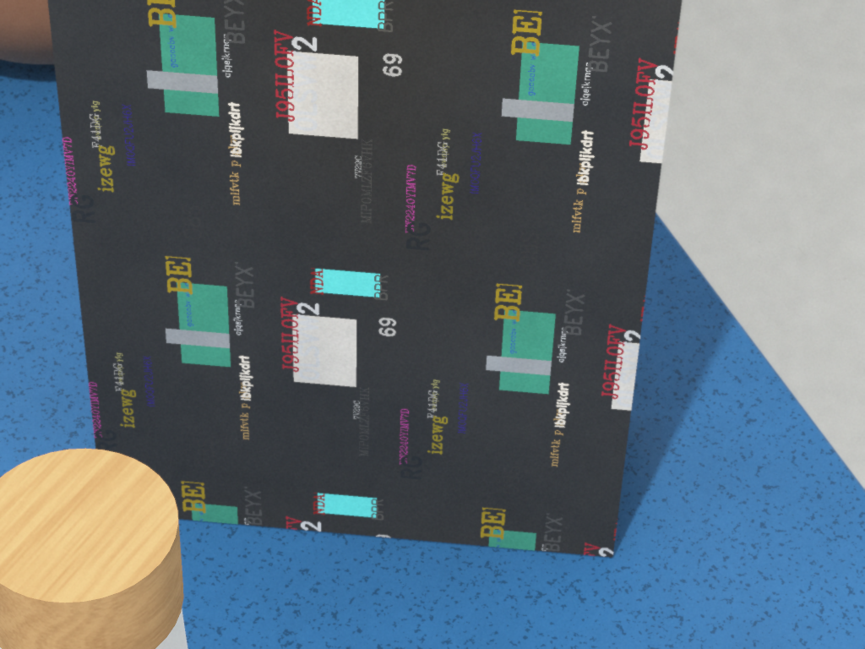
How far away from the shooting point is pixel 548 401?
599mm

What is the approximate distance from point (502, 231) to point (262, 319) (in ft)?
0.230

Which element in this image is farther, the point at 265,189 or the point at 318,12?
the point at 265,189

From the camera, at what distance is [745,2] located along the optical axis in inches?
90.46

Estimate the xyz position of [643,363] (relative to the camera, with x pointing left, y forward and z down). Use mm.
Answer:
(-64, 695, 12)

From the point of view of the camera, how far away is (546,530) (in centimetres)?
63.3

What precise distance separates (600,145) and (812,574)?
16.2 centimetres

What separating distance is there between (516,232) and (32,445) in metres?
0.180

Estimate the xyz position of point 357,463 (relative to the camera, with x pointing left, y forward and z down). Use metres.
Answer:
(0.020, 0.622, 0.037)

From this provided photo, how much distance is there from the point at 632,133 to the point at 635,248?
0.118 ft

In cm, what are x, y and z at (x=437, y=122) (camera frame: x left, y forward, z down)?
(-0.1, 53.9, -4.7)

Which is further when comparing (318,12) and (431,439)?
(431,439)

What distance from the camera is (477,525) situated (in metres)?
0.634

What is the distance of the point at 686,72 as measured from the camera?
221.3cm

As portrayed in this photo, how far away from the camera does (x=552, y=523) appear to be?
0.631m

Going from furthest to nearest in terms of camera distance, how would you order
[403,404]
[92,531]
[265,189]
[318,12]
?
[403,404], [265,189], [318,12], [92,531]

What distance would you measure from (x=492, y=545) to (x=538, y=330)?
84mm

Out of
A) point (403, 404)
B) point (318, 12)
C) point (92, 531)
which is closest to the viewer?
point (92, 531)

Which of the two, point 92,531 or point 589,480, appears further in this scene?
point 589,480

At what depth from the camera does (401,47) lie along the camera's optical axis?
1.722ft

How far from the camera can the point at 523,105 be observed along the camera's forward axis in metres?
0.533

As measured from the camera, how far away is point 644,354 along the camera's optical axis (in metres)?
0.698

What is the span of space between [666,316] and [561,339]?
134 millimetres
